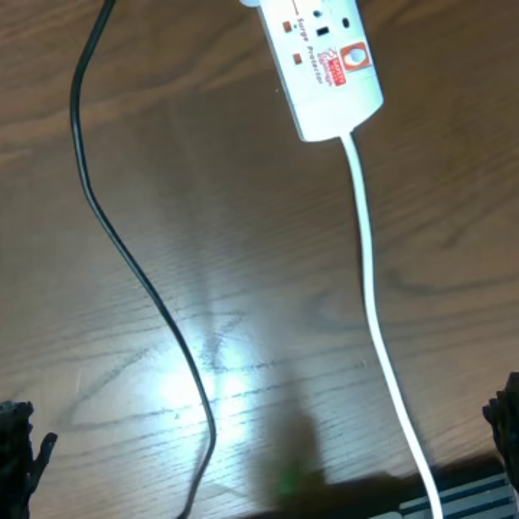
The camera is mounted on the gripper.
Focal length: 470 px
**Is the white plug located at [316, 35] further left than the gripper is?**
No

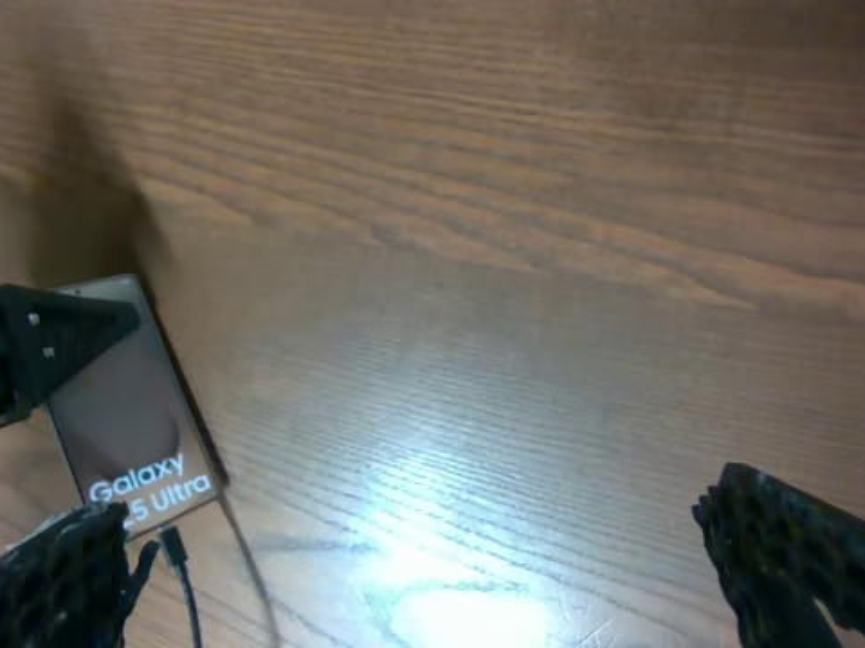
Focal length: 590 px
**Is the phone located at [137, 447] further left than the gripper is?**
Yes

